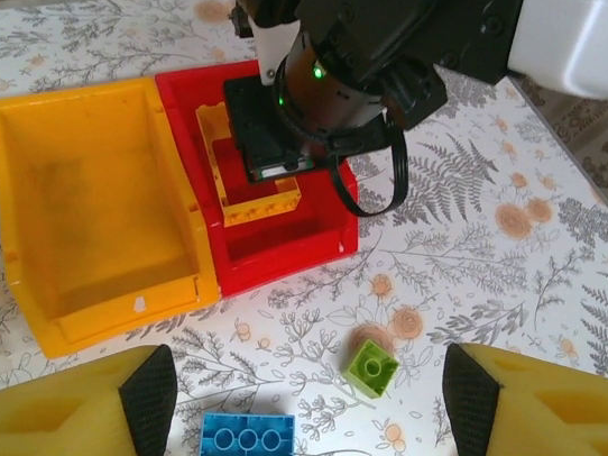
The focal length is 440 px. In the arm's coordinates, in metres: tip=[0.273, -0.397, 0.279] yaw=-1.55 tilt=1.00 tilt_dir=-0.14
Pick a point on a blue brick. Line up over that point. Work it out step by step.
Blue brick: at (233, 439)
Spot straight below the gripper: (220, 429)
Gap right in the picture ~ 0.009 m
Gap up in the picture ~ -0.006 m
Picture right, in the arm's axes = (cos(yaw), sin(yaw)) = (cos(-1.55), sin(-1.55)) = (0.021, -1.000)
Picture up, in the arm's axes = (-sin(yaw), cos(yaw)) = (1.000, 0.021)
Move = gap right * picture right + gap up * picture up = 0.009 * (0.021, -1.000) + (-0.006) * (1.000, 0.021) = (-0.006, -0.009) m
New position = tip + move = (0.273, -0.397) + (-0.006, -0.009) = (0.267, -0.406) m
Length of the move = sqrt((-0.006)**2 + (-0.009)**2) = 0.011 m
Lined up to begin with (within 0.02 m)? 0.011 < 0.02, so yes
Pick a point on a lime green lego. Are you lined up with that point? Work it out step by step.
Lime green lego: at (370, 372)
Spot straight below the gripper: (220, 429)
Gap right in the picture ~ 0.113 m
Gap up in the picture ~ 0.041 m
Picture right, in the arm's axes = (cos(yaw), sin(yaw)) = (cos(-1.55), sin(-1.55)) = (0.021, -1.000)
Picture up, in the arm's axes = (-sin(yaw), cos(yaw)) = (1.000, 0.021)
Move = gap right * picture right + gap up * picture up = 0.113 * (0.021, -1.000) + 0.041 * (1.000, 0.021) = (0.043, -0.112) m
New position = tip + move = (0.273, -0.397) + (0.043, -0.112) = (0.316, -0.509) m
Length of the move = sqrt(0.043**2 + (-0.112)**2) = 0.120 m
Lined up (within 0.02 m)? 0.120 >= 0.02, so no
